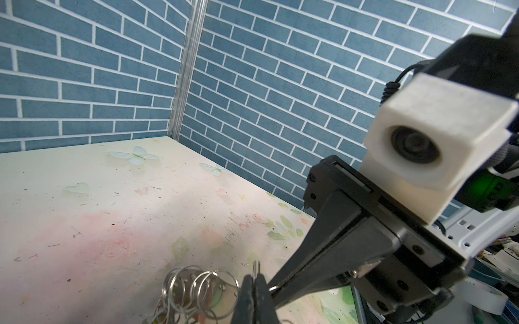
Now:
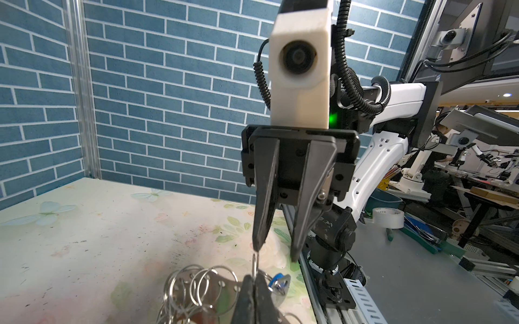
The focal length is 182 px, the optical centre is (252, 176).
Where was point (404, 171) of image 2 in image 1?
[507, 244]
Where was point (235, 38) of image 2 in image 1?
[345, 35]
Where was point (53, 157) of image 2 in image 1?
[151, 112]
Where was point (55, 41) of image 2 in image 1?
[181, 13]
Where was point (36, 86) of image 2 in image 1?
[158, 49]
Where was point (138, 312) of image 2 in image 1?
[191, 273]
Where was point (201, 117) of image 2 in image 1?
[282, 109]
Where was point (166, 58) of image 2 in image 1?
[267, 44]
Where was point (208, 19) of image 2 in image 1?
[321, 10]
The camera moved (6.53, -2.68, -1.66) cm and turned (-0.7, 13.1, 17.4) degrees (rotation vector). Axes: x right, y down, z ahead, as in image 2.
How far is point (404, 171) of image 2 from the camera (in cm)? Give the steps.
In image 1: (507, 244)
Lens distortion: small, but non-square pixels can throw off triangulation
Depth ~ 115.3 cm
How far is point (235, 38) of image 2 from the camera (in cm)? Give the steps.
In image 1: (345, 35)
Lens distortion: small, but non-square pixels can throw off triangulation
Depth ~ 54.7 cm
